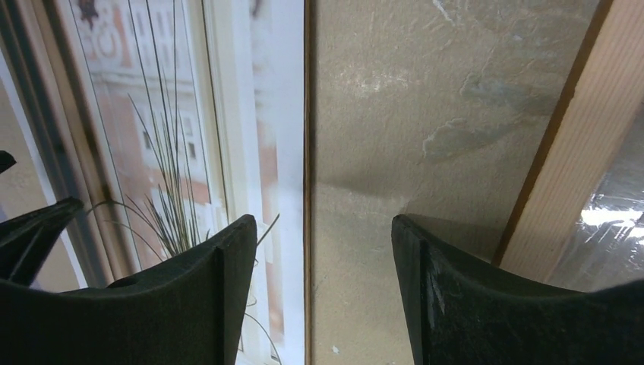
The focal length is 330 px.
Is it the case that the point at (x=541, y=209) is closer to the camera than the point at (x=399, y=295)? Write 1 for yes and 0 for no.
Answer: 1
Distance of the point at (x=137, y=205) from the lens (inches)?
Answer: Around 9.9 inches
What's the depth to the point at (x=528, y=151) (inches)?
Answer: Around 4.6 inches
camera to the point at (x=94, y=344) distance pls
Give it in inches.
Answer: Around 2.0 inches
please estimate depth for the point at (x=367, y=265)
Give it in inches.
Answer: Around 6.7 inches
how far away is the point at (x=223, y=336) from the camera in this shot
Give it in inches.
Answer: Around 4.0 inches
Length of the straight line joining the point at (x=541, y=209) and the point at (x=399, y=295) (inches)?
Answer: Around 3.1 inches
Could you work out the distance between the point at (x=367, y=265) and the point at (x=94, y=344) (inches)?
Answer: Around 5.2 inches
